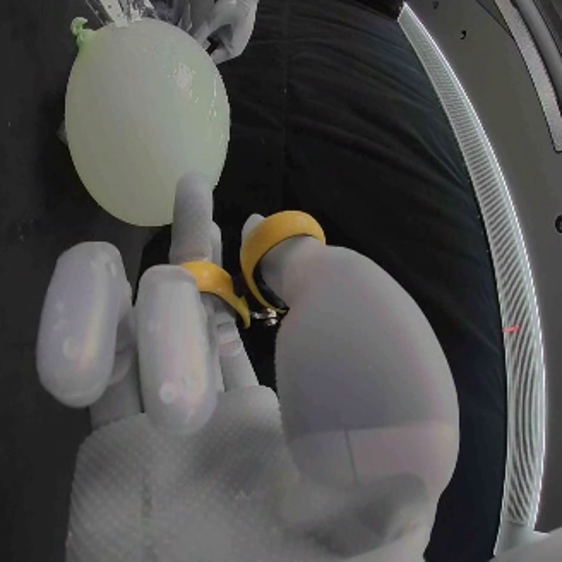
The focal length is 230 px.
**Question:** how far away is the spot at pixel (x=322, y=72) from the camera in this shot
A) 161.6 centimeters
B) 111.8 centimeters
**Answer:** B

**Question:** Of the balloon at (x=144, y=115) and the spot at pixel (x=309, y=177), which one is farther from the camera?
A) the spot at pixel (x=309, y=177)
B) the balloon at (x=144, y=115)
**Answer:** A

**Question:** Work out how far the spot at pixel (x=405, y=71) is from the camera's viewpoint.
A) 95.1 centimeters
B) 142.5 centimeters
**Answer:** B

